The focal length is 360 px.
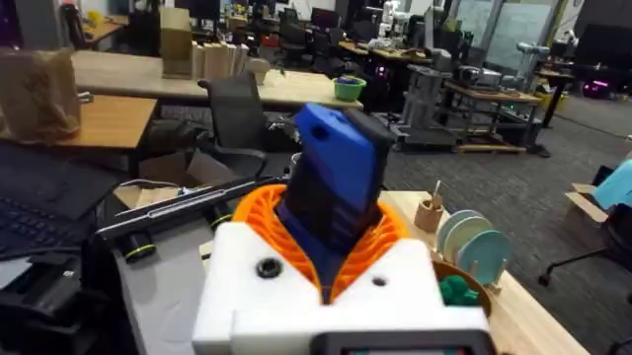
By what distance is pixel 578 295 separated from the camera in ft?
7.057

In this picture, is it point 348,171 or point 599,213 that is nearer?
point 348,171

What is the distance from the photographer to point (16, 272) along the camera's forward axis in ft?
1.051

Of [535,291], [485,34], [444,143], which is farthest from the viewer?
[485,34]

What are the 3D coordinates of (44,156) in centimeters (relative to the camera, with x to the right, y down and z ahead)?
(-60.8, -3.5, 79.5)

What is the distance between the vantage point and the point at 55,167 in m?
0.773

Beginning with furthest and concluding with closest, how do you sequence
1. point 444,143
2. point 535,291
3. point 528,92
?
point 528,92 > point 444,143 > point 535,291

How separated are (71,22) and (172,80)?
3.660ft

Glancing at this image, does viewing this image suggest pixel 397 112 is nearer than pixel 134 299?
No

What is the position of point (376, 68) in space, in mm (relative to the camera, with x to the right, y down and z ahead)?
(752, -1388, 4833)

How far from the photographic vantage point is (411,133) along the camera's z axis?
4287 mm

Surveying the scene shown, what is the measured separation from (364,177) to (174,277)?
17.9 centimetres

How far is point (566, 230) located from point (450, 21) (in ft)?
9.838

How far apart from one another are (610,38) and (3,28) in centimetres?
742.4

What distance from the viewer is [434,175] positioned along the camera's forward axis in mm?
3585

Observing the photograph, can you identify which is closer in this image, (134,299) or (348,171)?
(348,171)

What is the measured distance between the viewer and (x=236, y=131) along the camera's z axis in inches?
66.38

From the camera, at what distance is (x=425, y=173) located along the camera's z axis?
3605 millimetres

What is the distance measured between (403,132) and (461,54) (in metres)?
1.294

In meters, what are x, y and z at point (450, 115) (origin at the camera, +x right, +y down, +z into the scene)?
(1.746, -0.754, 4.841)

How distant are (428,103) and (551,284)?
253.9cm

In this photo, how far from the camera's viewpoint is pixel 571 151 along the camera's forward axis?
16.751 feet

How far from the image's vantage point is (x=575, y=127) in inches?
252.51
